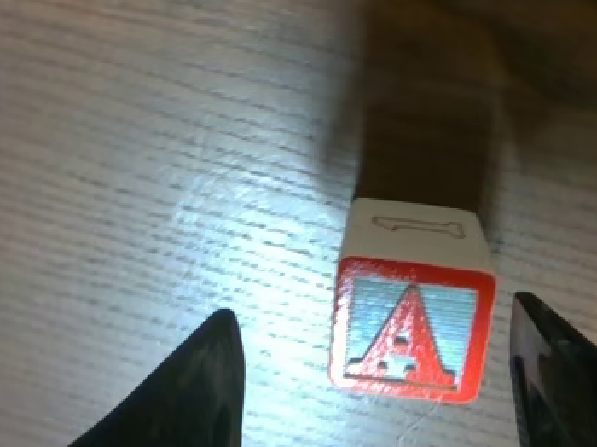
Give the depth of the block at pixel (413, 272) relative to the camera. 4.0 inches, roughly.
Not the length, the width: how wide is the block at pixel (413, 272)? Roughly 1.1 inches.
